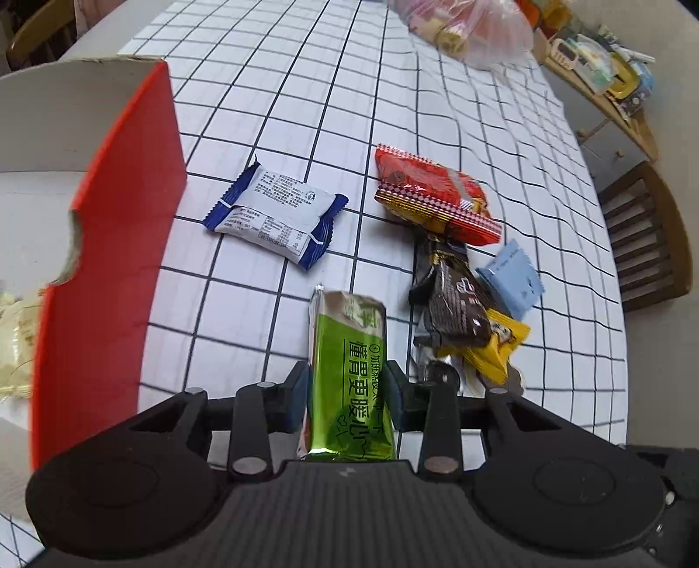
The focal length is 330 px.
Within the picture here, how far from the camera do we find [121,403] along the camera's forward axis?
0.137 m

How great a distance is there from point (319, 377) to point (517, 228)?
0.260m

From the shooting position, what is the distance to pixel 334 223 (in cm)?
23.4

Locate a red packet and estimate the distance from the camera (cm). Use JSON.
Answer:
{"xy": [432, 192], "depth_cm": 20.3}

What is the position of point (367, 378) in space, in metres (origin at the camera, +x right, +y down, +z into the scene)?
(0.009, 0.037, 0.135)

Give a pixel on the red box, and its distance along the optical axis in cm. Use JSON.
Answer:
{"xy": [130, 196], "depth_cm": 12.6}

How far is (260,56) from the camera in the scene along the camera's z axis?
10.78 inches

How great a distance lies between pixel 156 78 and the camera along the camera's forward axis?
0.364 feet

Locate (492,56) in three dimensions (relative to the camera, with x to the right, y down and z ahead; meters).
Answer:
(0.223, -0.357, 0.364)

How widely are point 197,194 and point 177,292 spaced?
74 mm

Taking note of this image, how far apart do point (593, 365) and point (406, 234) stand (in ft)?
0.832

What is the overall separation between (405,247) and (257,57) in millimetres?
258

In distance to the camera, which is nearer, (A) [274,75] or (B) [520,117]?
(A) [274,75]

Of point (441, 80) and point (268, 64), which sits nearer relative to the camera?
point (268, 64)

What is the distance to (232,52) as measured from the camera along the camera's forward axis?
10.49 inches

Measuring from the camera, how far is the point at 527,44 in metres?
0.371

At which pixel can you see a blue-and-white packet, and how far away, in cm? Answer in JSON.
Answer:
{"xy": [275, 214], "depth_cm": 20.3}

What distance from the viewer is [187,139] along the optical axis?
0.222 meters

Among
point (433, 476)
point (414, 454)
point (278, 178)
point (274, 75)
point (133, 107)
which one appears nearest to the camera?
point (433, 476)

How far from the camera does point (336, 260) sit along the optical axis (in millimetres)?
226

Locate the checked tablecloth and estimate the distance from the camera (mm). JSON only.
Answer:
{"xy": [480, 130], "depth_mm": 328}

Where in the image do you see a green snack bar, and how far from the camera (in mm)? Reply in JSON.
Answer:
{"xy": [349, 372], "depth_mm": 134}

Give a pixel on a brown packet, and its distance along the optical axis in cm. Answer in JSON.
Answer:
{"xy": [454, 301], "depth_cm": 18.7}
